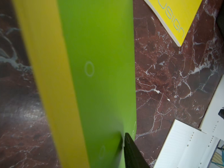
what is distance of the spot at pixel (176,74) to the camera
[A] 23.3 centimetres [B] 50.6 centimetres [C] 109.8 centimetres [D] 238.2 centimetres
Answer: A
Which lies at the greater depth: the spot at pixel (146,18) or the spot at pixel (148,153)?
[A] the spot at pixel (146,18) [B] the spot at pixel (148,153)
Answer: B
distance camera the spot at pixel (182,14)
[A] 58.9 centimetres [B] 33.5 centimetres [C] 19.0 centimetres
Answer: C
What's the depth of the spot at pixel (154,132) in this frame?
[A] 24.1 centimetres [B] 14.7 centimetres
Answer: A
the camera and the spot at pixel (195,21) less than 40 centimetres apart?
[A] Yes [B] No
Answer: A
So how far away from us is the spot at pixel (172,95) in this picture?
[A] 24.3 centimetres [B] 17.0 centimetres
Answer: A
